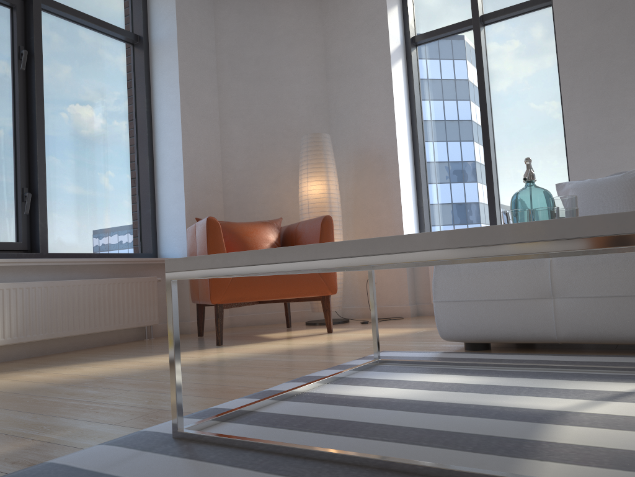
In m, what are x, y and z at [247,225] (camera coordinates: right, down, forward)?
(-0.50, -0.09, 3.91)

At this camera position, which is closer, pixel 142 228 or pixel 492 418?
pixel 492 418

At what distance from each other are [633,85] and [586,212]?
1.51m

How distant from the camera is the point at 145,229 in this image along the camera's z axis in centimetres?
454

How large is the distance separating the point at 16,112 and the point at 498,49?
3.78m

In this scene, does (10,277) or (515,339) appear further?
(10,277)

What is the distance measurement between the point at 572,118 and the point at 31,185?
381cm

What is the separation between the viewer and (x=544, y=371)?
6.11 ft

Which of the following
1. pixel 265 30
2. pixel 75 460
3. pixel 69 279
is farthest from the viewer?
pixel 265 30

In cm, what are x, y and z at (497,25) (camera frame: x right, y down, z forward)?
(153, -181, 467)

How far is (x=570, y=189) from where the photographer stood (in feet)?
9.74

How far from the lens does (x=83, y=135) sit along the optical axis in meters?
4.19

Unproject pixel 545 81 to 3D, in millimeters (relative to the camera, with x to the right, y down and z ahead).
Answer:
(1845, -1273, 4452)

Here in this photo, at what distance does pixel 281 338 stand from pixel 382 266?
4.93 ft

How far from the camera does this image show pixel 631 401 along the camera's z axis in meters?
1.40

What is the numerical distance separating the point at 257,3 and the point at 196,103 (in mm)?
1160

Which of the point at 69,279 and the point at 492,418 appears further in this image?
the point at 69,279

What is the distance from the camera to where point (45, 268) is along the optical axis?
352 cm

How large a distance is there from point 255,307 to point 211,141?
4.84 ft

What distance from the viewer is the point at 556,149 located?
439 cm

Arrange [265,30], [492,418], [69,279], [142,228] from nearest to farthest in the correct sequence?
[492,418]
[69,279]
[142,228]
[265,30]

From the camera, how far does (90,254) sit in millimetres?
4011

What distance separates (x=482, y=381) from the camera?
1763mm
